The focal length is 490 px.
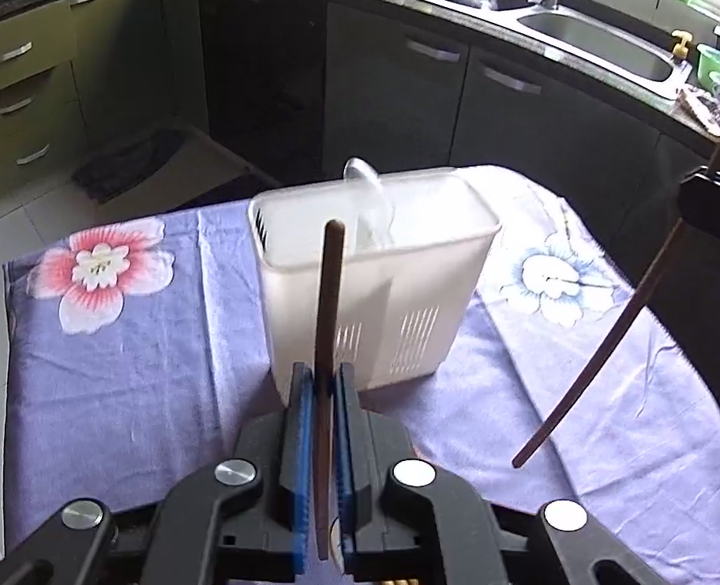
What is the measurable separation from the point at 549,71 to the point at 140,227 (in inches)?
29.14

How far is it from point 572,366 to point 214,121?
65.68 inches

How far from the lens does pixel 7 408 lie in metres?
0.334

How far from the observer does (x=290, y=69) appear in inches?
50.26

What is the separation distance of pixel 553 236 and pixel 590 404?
22.1 cm

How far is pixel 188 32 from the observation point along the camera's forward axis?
1.503m

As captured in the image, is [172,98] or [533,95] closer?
[533,95]

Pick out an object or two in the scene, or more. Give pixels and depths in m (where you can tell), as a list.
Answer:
- clear plastic spoon [370,209]
- sink [601,43]: 1.010 m
- dark brown chopstick [327,312]
- white plastic utensil holder [376,272]: 0.272 m

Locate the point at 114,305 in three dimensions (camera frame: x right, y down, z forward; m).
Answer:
(-0.231, 0.015, 0.417)

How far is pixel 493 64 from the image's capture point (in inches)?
33.60

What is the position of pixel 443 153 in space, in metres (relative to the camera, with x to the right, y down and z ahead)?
(0.195, -0.317, 1.077)

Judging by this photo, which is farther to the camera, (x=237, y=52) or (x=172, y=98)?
(x=172, y=98)

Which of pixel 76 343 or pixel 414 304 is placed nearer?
pixel 414 304

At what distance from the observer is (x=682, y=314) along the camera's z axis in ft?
2.854

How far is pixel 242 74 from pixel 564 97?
1058 millimetres

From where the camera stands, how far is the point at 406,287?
0.292 m

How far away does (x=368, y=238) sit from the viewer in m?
0.291

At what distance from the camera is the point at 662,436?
0.366 metres
